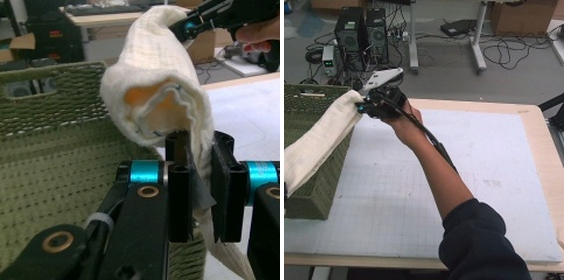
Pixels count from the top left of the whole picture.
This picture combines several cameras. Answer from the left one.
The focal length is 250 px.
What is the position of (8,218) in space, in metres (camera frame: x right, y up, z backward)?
(-0.162, -0.098, -0.338)

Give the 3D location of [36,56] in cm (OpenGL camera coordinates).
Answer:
(-93.7, 76.7, -245.6)

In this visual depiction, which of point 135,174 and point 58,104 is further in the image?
point 58,104

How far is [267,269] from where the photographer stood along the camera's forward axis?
63mm

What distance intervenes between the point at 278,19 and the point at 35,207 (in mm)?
374

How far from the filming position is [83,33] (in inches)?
72.82

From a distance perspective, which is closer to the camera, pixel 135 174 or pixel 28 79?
pixel 135 174

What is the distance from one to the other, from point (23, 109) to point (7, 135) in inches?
2.37

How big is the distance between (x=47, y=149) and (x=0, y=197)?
10.7cm

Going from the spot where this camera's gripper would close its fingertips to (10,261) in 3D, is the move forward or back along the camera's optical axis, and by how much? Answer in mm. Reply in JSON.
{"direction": "forward", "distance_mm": 179}

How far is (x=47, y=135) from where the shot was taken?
484mm

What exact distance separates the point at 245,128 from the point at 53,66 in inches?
14.41

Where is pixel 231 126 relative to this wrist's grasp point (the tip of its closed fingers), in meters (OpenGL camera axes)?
(0.157, 0.034, -0.373)

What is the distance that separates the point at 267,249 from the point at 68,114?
0.476 metres

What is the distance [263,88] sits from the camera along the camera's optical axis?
62.1 centimetres

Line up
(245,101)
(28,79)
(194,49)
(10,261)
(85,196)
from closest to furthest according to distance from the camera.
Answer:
(10,261) → (85,196) → (28,79) → (245,101) → (194,49)

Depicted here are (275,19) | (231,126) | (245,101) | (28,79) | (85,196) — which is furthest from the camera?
(245,101)

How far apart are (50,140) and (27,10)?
2.728m

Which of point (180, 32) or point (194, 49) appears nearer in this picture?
point (180, 32)

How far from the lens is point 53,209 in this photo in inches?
13.53

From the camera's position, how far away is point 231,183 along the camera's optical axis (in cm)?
7.6

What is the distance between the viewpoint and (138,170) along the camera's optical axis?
0.088 m

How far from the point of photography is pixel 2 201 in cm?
36.3

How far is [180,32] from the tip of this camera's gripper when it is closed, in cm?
23.6

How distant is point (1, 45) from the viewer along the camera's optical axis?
2505 mm

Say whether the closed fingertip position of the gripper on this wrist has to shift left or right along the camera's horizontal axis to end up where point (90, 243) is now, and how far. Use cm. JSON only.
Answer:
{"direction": "left", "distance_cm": 3.6}

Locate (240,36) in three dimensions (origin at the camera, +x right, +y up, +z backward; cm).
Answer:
(12.3, 12.7, -29.6)
